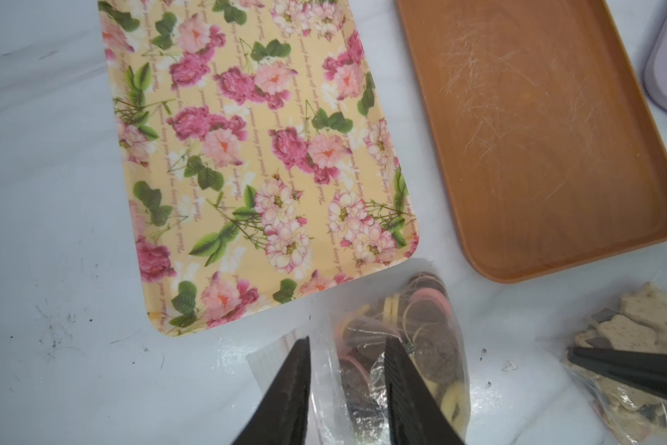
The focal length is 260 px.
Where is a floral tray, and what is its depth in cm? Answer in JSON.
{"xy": [241, 142], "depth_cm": 22.3}
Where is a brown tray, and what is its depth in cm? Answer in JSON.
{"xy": [543, 142], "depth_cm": 24.7}
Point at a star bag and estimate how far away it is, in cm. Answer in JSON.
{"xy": [632, 330], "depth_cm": 19.3}
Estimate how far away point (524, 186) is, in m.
0.238
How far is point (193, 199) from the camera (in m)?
0.213
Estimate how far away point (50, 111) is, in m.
0.217
